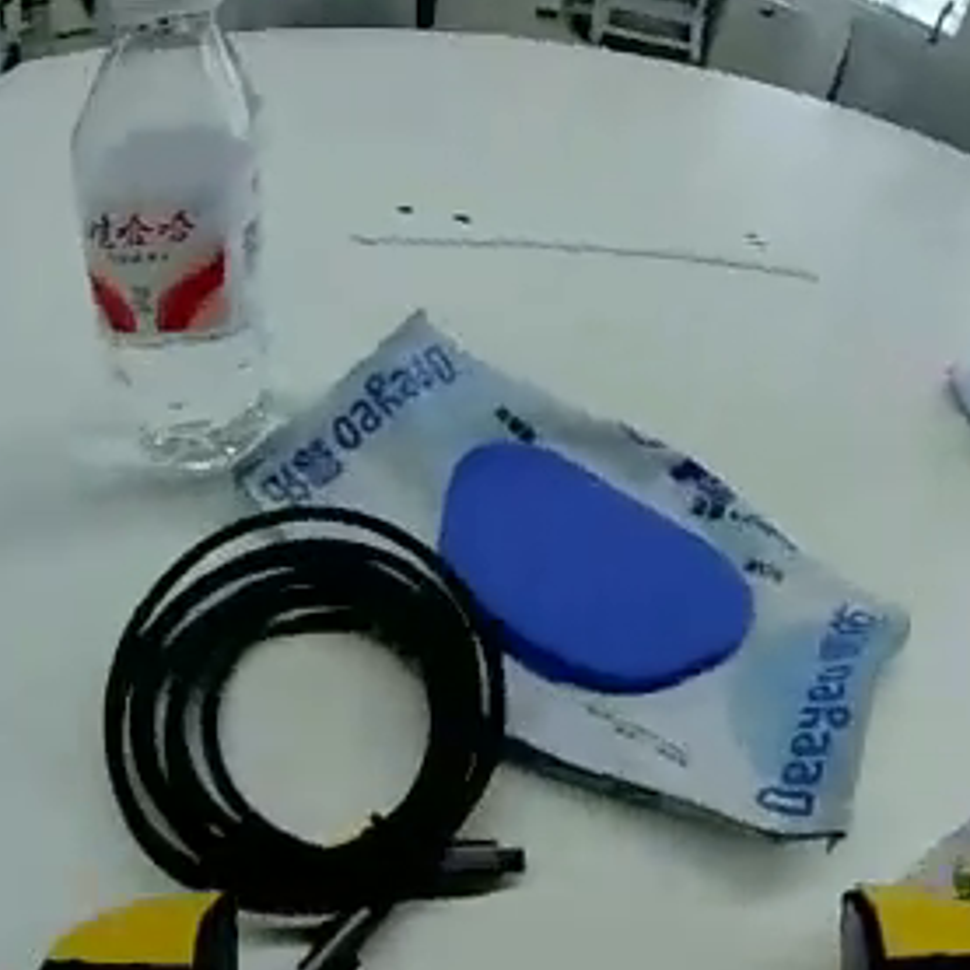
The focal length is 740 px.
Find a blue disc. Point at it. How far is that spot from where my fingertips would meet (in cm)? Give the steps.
Where the fingertips would meet: at (525, 862), depth ~ 12.4 cm
Blue disc: at (600, 593), depth ~ 22.7 cm
Forward = object depth - fingertip depth = 22.7 - 12.4 = 10.3 cm
Right of the fingertips ~ 2.1 cm
Down from the fingertips ~ -4.5 cm
Straight-line distance = sqrt(forward**2 + right**2 + down**2) = sqrt(10.3**2 + 2.1**2 + (-4.5)**2) = 11.4 cm
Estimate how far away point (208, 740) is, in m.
0.178
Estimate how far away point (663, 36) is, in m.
2.514
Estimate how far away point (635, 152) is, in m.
0.518
